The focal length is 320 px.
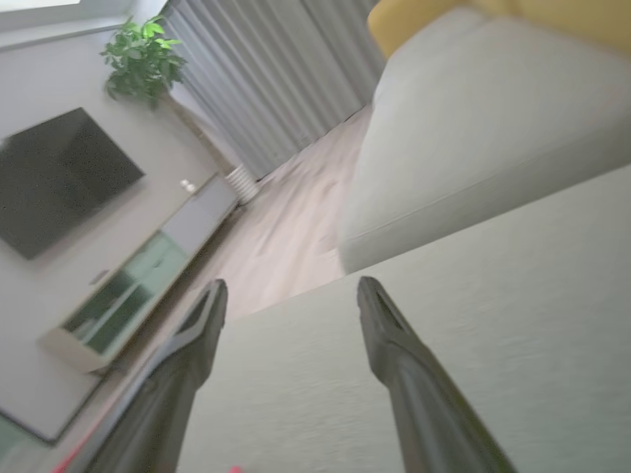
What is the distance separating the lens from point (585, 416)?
178 millimetres

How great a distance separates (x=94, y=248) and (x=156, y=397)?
107.84 inches

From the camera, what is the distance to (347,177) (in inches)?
83.73

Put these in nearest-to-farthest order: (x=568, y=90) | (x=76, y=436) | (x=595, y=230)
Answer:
(x=595, y=230) < (x=568, y=90) < (x=76, y=436)

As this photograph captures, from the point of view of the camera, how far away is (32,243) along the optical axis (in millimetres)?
1897

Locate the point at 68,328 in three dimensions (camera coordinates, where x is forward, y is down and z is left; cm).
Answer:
(170.0, 52.6, 142.7)

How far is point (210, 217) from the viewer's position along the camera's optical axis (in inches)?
113.93

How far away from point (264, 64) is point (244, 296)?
294.1cm

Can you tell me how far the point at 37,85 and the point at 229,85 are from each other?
1919mm

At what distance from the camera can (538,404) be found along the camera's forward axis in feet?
0.644

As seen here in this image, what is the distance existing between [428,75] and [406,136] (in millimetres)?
495

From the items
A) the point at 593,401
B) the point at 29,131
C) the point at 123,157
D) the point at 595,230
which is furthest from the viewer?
the point at 123,157

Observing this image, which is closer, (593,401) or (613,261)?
(593,401)

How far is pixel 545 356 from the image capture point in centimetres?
21.7

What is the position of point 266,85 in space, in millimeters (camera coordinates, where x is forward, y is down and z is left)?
(3736, -1694, 559)

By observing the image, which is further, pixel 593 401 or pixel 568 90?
pixel 568 90

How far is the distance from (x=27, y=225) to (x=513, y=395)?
8.603 feet

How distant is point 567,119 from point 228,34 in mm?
3828

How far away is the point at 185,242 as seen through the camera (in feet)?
8.395

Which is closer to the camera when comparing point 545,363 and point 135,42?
point 545,363

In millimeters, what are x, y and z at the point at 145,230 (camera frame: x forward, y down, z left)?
(2701, -52, 1476)

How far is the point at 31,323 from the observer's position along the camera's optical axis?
5.804 feet

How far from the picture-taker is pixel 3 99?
84.29 inches
